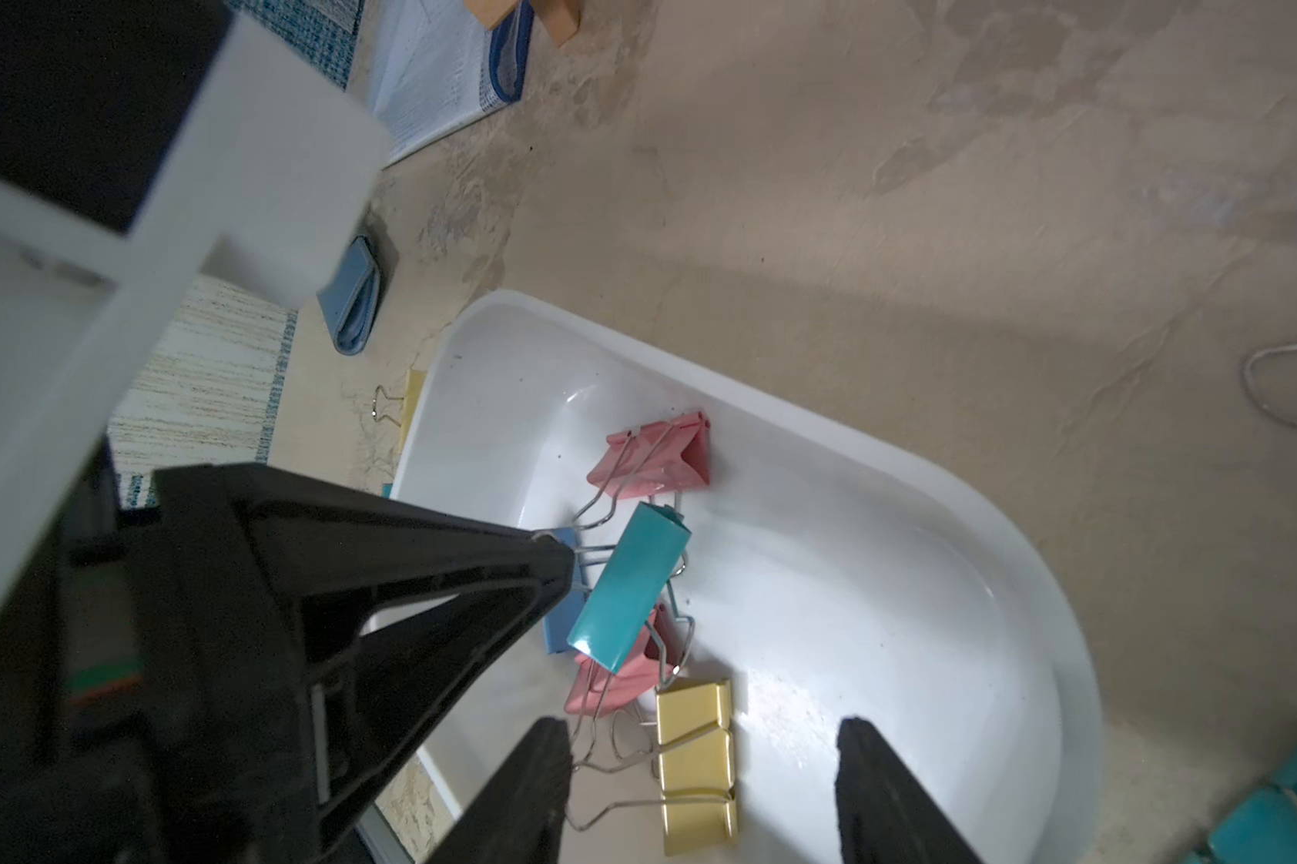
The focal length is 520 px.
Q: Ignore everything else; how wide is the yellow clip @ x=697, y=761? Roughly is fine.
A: In reality, the yellow clip @ x=697, y=761 is 0.03 m wide.
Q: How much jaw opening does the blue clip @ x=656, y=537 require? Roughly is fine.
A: From the image, the width of the blue clip @ x=656, y=537 is estimated at 0.02 m.
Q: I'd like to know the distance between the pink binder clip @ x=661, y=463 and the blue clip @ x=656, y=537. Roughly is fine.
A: The actual distance between the pink binder clip @ x=661, y=463 and the blue clip @ x=656, y=537 is close to 0.03 m.
